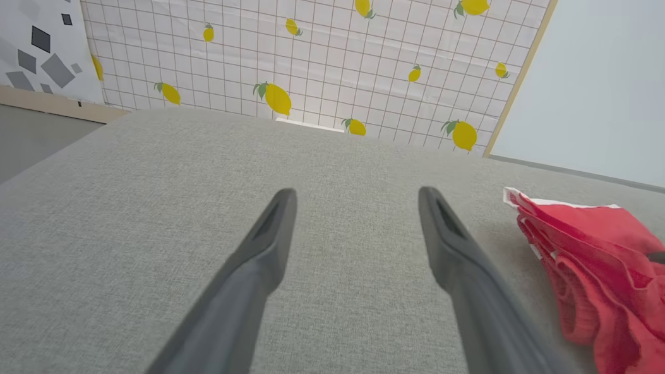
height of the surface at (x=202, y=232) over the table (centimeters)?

Its height is 0.0 cm.

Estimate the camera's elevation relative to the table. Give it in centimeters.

The camera is at 19.1 cm.

